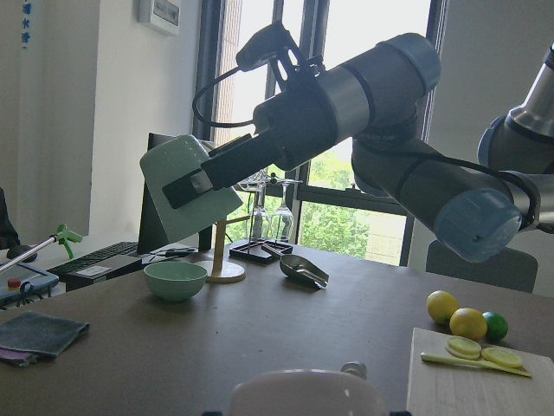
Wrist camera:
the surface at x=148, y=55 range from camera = 238.4 cm
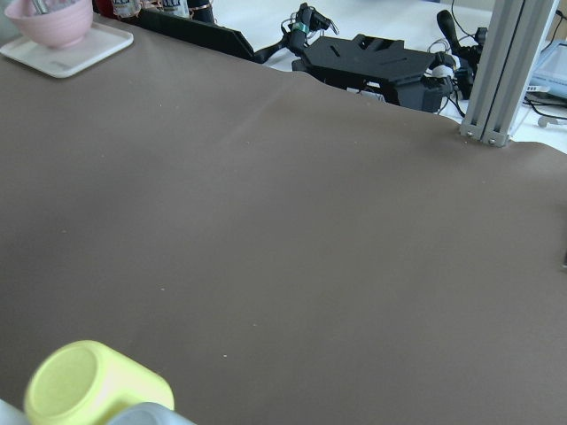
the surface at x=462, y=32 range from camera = 100.0 cm
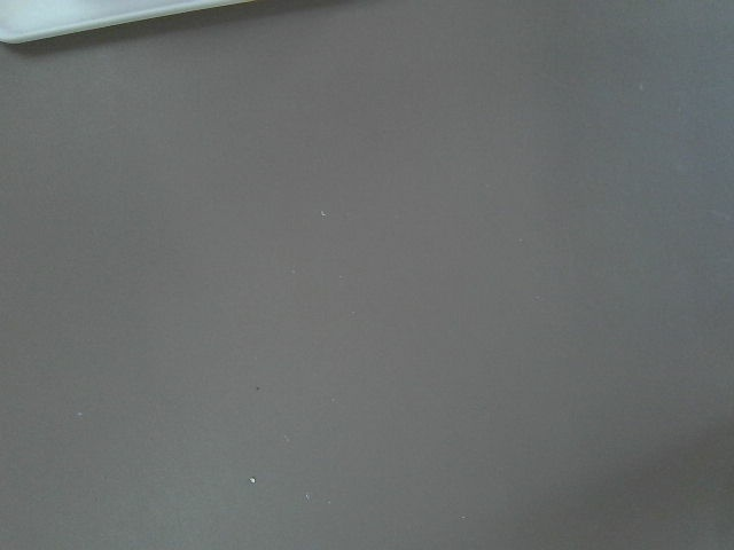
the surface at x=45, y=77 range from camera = 35.7 cm
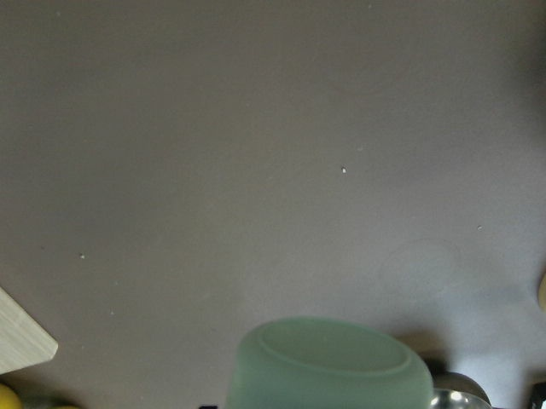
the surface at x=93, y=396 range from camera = 40.5 cm
